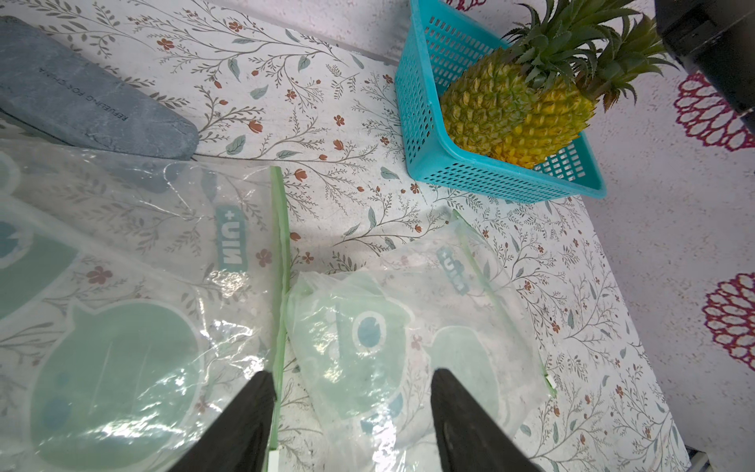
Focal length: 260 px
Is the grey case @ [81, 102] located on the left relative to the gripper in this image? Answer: yes
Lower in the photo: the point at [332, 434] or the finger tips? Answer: the point at [332, 434]
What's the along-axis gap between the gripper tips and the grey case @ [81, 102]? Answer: 17.6 cm
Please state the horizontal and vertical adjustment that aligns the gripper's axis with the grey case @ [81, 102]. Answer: left by 22.7 cm / up by 8.1 cm
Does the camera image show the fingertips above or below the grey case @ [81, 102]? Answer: below
